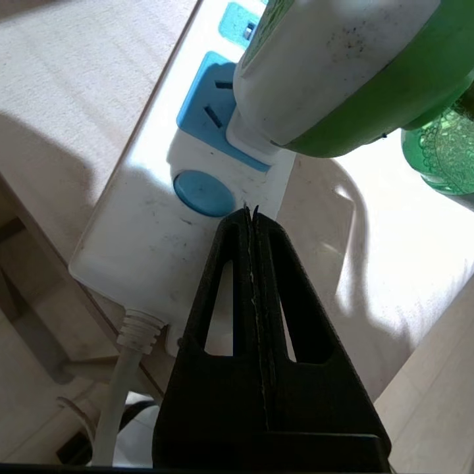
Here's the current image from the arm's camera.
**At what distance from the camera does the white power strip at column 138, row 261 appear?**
12.9 centimeters.

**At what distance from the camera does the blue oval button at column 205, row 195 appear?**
13.7 centimeters.

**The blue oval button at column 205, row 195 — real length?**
It comes to about 2.1 centimeters.

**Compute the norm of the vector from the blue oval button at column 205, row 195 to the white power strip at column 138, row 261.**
Close to 3.0 centimeters.

